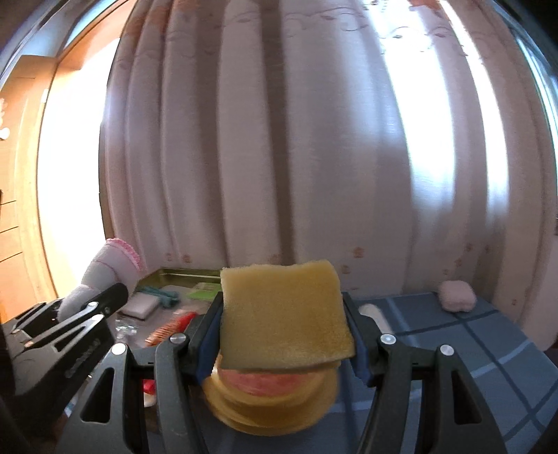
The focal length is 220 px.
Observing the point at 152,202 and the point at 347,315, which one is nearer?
the point at 347,315

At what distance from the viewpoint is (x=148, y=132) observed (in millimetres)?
289

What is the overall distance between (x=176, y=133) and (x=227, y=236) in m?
0.186

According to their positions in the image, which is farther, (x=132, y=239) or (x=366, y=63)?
(x=132, y=239)

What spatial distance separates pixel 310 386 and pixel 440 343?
0.199 metres

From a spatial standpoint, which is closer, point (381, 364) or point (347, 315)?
point (381, 364)

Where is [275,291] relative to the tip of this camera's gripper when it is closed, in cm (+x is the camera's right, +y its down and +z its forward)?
(-0.4, -1.0, -2.3)

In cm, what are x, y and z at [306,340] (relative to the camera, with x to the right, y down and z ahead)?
(1.1, 4.5, 8.8)

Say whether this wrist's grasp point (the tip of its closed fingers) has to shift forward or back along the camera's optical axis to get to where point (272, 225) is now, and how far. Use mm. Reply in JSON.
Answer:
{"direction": "forward", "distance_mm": 190}

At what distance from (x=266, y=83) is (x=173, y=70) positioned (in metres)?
0.156

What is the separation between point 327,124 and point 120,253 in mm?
294

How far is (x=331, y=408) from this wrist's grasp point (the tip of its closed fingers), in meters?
0.133

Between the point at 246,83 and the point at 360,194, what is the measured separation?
23.3 cm

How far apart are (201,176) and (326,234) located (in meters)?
0.212

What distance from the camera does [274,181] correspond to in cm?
30.5

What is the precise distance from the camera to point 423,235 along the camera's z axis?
0.306m

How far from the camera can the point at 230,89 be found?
0.258m

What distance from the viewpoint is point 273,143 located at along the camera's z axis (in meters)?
0.291

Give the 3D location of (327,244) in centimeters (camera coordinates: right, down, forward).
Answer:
(7.2, 1.0, 32.8)

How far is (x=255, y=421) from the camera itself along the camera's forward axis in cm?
11.6

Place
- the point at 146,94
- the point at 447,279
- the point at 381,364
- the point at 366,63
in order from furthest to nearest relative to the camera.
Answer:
the point at 447,279, the point at 146,94, the point at 366,63, the point at 381,364

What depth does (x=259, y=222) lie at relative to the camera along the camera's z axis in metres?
0.320

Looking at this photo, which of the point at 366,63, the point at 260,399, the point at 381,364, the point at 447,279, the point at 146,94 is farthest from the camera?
the point at 447,279

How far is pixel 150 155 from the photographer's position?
30.4 centimetres

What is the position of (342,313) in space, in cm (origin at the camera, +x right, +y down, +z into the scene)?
(3.0, 3.6, 9.7)

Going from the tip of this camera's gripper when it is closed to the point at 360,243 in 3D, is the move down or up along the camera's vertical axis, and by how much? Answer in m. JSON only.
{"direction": "up", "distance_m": 0.028}

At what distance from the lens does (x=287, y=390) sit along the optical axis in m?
0.132
